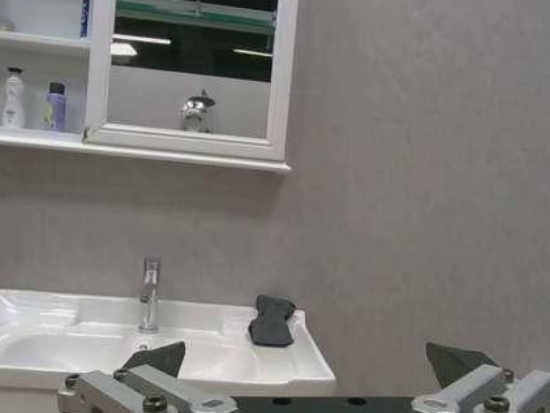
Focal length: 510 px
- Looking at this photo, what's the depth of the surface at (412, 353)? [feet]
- Around 4.6 feet.
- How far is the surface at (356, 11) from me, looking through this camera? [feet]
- Around 4.5 feet.
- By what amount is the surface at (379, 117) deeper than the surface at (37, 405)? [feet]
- Around 2.3 feet.
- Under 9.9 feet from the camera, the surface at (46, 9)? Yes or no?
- Yes.
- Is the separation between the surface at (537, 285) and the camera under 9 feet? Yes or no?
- Yes.
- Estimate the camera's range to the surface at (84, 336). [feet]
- Around 4.0 feet.
